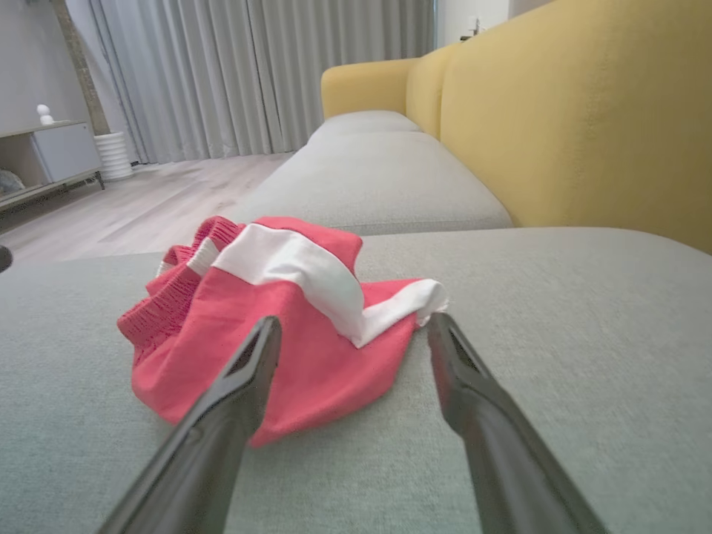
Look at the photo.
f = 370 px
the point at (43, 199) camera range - 2.685 metres.
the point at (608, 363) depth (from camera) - 0.234 metres.
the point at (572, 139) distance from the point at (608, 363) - 0.461 metres.
